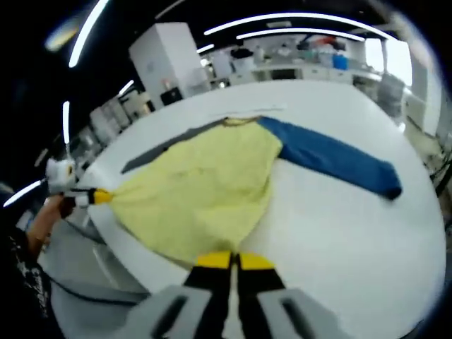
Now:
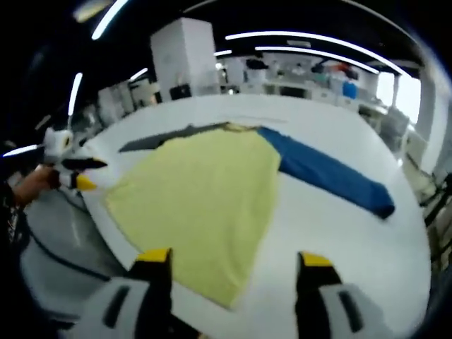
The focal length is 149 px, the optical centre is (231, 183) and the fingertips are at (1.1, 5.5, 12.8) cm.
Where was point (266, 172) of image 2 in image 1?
[269, 163]
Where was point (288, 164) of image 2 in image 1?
[290, 152]
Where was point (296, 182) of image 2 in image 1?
[299, 170]
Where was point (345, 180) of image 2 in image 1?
[349, 162]
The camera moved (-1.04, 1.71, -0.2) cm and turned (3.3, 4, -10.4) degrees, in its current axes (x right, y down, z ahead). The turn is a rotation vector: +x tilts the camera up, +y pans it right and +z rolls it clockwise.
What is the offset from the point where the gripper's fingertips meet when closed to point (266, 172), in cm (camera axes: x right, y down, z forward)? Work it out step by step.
In image 1: (269, 163)
Lens distortion: small
Corrected for the turn = (269, 163) rotated by (-3.3, -4, 10.4) degrees = (260, 178)
Shift in x = 260 − 266 = -6 px, too small to triangulate
Estimated depth ≈ 26.8 cm
Right of the camera ≈ 6.4 cm
Down from the camera ≈ -2.1 cm
From the fingertips = (right, down, depth) − fingertips = (6.4, -2.1, 26.8) − (1.1, 5.5, 12.8) = (5.3, -7.6, 14.0) cm
Between the fingers? no
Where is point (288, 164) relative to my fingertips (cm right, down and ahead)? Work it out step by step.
In image 1: (290, 152)
Lens distortion: small
Corrected for the turn = (290, 152) rotated by (-3.3, -4, 10.4) degrees = (282, 171)
Shift in y = 171 − 164 = 7 px, too small to triangulate
Estimated depth ≈ 27.9 cm
Right of the camera ≈ 11.3 cm
Down from the camera ≈ -3.9 cm
From the fingertips = (right, down, depth) − fingertips = (11.3, -3.9, 27.9) − (1.1, 5.5, 12.8) = (10.2, -9.4, 15.1) cm
Between the fingers? no
